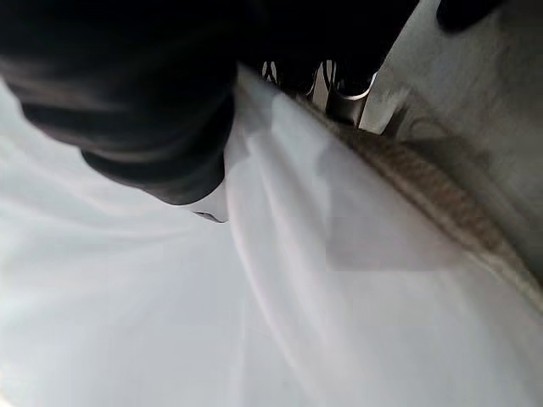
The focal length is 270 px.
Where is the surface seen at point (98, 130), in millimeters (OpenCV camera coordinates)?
(-71, -38, 119)

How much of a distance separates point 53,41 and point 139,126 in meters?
0.040

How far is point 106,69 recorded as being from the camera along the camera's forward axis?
95 millimetres

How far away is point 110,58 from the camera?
0.305ft

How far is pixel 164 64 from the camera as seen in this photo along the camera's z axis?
0.106m

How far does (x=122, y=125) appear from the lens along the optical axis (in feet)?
0.385

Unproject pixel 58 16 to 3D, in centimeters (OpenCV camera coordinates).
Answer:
(-6.4, -6.4, 8.4)

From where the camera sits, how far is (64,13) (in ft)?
0.276

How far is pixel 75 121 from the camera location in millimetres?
118

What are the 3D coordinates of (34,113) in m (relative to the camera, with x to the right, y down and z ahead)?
(-0.100, -0.046, 0.119)

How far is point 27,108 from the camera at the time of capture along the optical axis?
11.7 centimetres

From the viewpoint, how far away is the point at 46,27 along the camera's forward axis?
0.278 feet

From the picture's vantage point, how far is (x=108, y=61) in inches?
3.68
